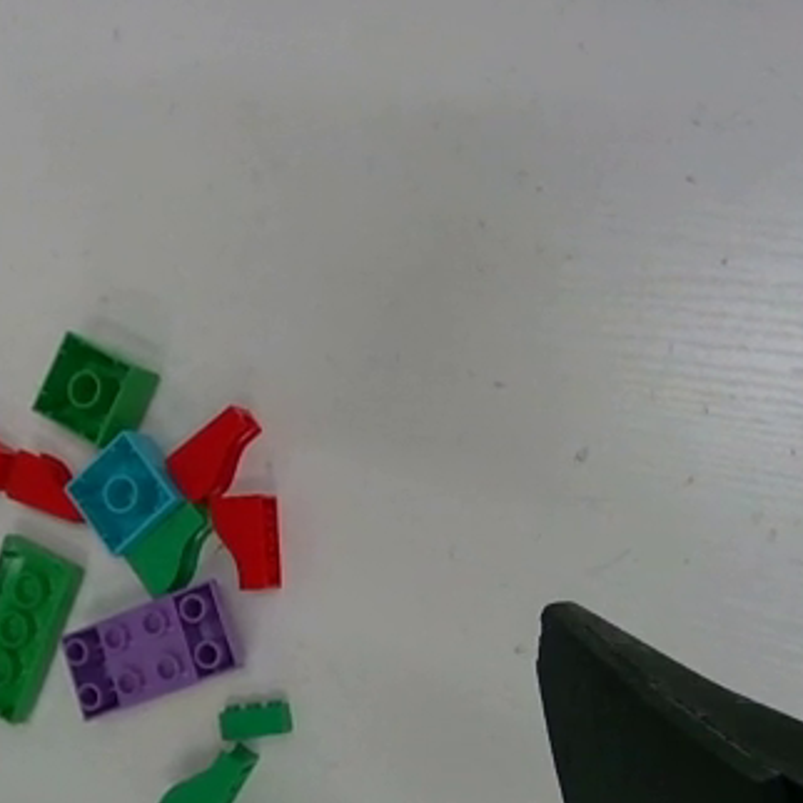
To get to the green brick at [28, 594] in this view, which way must the purple brick at [168, 644] slide, left or right?
=> Left.
With a forward move of 9 cm, do the fingertips end up beyond where they'd be level with the green brick at [28, 594]?
=> No.
If the gripper were moved 6 cm forward, would its fingertips pass beyond the purple brick at [168, 644]?
=> No.
